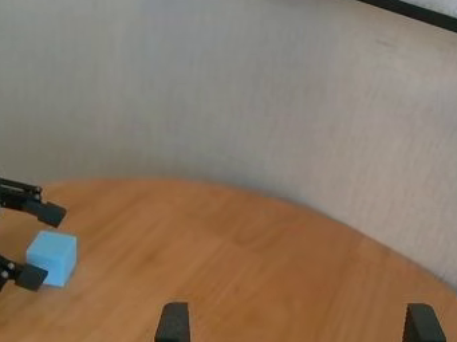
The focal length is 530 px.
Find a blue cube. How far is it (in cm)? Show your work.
Position in the image: (52, 250)
Endpoints: (46, 283), (56, 232)
Size in the image = √((56 - 46)² + (283 - 232)²) = 52 px
Real size ≈ 4.2 cm
Depth = focal length · real size / size in the image = 530 · 4.2 / 52 = 42.8 cm
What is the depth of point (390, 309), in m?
0.49
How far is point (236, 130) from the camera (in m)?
0.66
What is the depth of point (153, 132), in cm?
75.4
